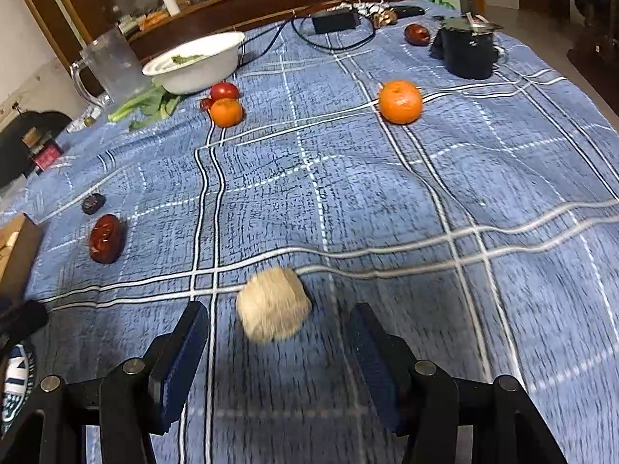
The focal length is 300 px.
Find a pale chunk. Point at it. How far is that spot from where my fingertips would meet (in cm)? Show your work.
Where the fingertips would meet: at (279, 312), depth ~ 12.9 cm
Pale chunk: at (273, 304), depth ~ 12.6 cm
Ahead = object depth - fingertip depth = 12.6 - 12.9 = -0.3 cm
Right of the fingertips ~ -0.3 cm
Down from the fingertips ~ -0.4 cm
Straight-line distance = sqrt(ahead**2 + right**2 + down**2) = sqrt((-0.3)**2 + (-0.3)**2 + (-0.4)**2) = 0.6 cm
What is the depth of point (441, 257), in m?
0.138
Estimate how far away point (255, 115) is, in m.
0.290
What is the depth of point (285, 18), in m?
0.748
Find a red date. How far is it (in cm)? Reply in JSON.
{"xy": [417, 34], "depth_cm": 28.7}
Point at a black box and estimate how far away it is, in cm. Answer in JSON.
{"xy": [467, 46], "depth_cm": 20.4}
